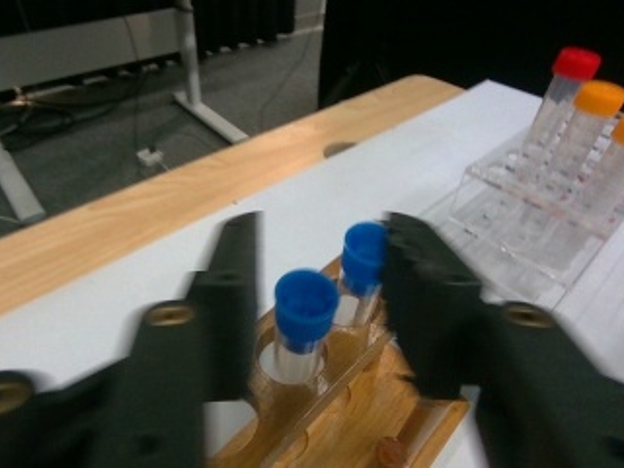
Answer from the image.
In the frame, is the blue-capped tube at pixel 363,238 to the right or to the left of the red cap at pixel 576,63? Left.
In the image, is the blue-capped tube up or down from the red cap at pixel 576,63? Down.
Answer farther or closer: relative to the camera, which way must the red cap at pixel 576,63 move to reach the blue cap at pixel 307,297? Closer.
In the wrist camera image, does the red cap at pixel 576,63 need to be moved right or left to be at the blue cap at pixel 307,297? Left.
